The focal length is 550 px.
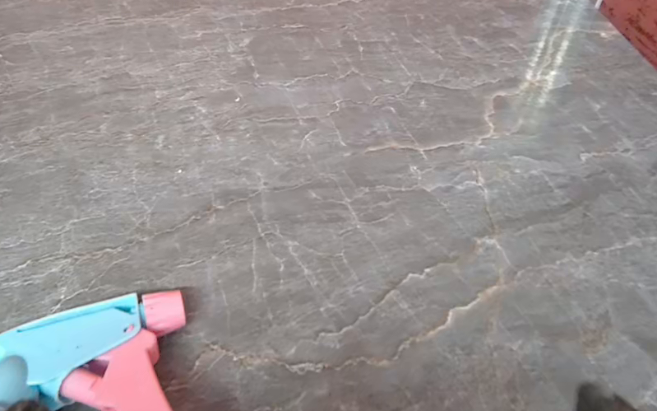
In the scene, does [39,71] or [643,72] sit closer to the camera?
[39,71]

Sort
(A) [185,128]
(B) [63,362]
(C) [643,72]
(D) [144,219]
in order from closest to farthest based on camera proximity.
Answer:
(B) [63,362] → (D) [144,219] → (A) [185,128] → (C) [643,72]

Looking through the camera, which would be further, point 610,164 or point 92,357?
point 610,164

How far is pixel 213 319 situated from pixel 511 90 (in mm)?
235

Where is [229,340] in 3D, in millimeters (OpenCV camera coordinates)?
(-39, 47, 226)

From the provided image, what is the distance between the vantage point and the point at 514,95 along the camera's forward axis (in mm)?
352

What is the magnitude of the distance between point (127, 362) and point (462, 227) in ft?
0.529

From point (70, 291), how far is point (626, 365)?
8.93 inches

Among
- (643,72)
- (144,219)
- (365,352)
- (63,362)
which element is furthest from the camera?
(643,72)

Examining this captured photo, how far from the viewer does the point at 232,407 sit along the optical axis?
21.0cm

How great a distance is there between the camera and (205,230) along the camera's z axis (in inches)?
10.16

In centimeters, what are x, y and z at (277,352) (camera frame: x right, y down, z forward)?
(-2.0, 5.1, 22.6)

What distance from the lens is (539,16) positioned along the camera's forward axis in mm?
421

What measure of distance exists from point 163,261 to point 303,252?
6.2 centimetres

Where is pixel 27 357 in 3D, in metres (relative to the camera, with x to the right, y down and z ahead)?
(-0.103, 0.047, 0.195)

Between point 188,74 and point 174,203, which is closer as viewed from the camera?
point 174,203

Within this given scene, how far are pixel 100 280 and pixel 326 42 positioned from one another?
8.33 inches

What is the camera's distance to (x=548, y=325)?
0.247 meters

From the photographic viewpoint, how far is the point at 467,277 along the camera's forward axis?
0.258m

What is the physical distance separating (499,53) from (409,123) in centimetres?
10.6

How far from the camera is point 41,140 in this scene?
28.2cm

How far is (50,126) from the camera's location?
0.953 ft

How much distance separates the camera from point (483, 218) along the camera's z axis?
0.281 metres
